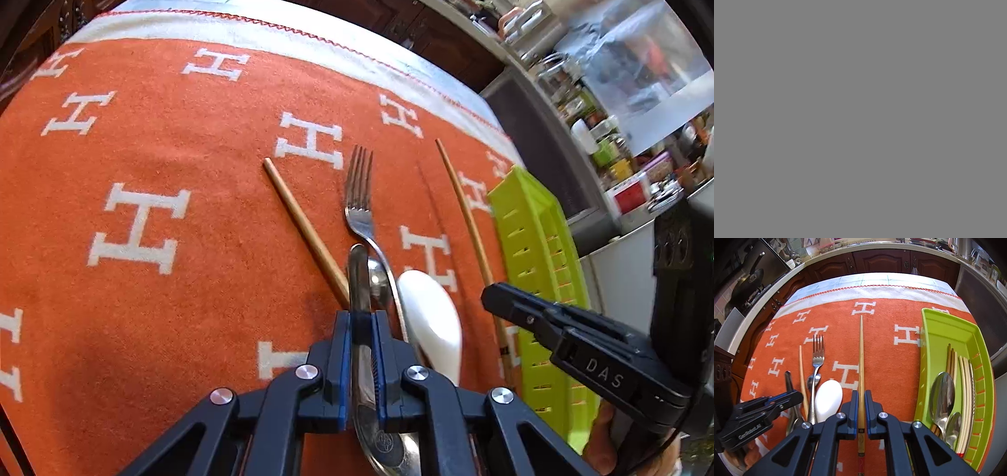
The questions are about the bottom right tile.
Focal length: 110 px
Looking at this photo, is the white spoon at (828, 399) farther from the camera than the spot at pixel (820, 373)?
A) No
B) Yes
A)
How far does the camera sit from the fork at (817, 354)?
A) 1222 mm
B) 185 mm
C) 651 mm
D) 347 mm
B)
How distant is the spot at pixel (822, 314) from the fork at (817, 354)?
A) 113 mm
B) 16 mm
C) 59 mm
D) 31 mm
A)
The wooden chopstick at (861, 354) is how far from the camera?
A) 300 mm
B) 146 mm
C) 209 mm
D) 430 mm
B)
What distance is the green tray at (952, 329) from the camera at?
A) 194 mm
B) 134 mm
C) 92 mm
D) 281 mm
B)
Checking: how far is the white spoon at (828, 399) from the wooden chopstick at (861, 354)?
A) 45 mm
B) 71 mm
B)
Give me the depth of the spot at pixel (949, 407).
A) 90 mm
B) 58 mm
A)
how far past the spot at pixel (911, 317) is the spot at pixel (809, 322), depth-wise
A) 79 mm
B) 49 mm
B)
